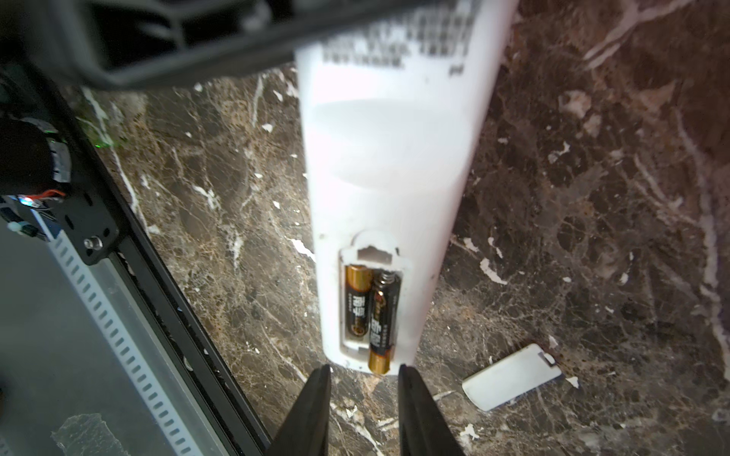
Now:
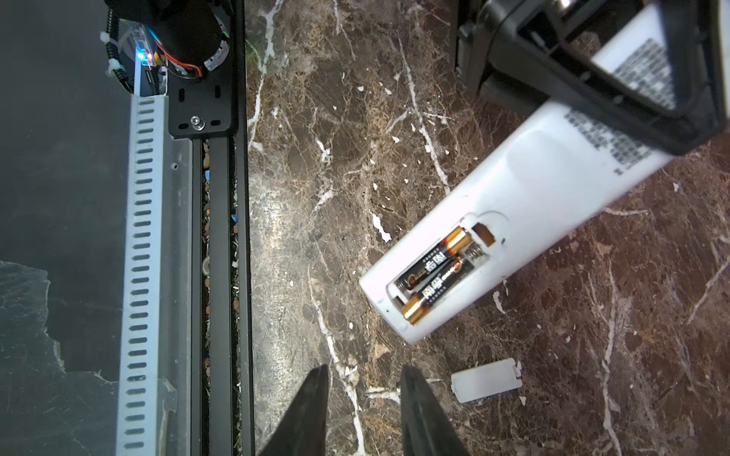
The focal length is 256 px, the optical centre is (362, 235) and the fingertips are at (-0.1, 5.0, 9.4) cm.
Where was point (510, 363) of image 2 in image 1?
[533, 351]
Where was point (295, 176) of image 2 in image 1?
[200, 241]
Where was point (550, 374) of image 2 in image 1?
[607, 336]
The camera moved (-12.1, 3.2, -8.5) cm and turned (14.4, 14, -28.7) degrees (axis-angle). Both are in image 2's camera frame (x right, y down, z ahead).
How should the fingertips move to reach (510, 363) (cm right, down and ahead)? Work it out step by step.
In image 1: (533, 351)
Lens distortion: small
With the camera's turn undone = (533, 351) rotated by (-14.4, -14, 28.7) degrees = (384, 484)
Disparity in x = 384 − 510 = -126 px
Pixels from centre = 384 − 362 = 22 px
Depth = (focal length × move right − pixels from centre × move ahead) ÷ disparity = (256 × (-12.1) − 22 × (-8.5)) ÷ (-126) = (-3097.6 − (-187)) ÷ (-126) = -2910.6 ÷ (-126) = 23.1 cm
Right of the camera ≈ 13.4 cm
Down from the camera ≈ 10.8 cm
Offset = (right, down, depth) − fingertips = (13.4, 10.8, 23.1) − (-0.1, 5.0, 9.4) = (13.5, 5.8, 13.7) cm
Between the fingers? no
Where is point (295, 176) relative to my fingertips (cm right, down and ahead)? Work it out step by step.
In image 1: (200, 241)
Lens distortion: small
With the camera's turn undone = (200, 241) rotated by (-14.4, -14, 28.7) degrees = (102, 198)
Disparity in x = 102 − 295 = -193 px
Pixels from centre = 102 − 362 = -260 px
Depth = (focal length × move right − pixels from centre × move ahead) ÷ disparity = (256 × (-12.1) − (-260) × (-8.5)) ÷ (-193) = (-3097.6 − 2210) ÷ (-193) = -5307.6 ÷ (-193) = 27.5 cm
Right of the camera ≈ -7.2 cm
Down from the camera ≈ -5.9 cm
Offset = (right, down, depth) − fingertips = (-7.2, -5.9, 27.5) − (-0.1, 5.0, 9.4) = (-7.1, -10.9, 18.1) cm
Between the fingers? no
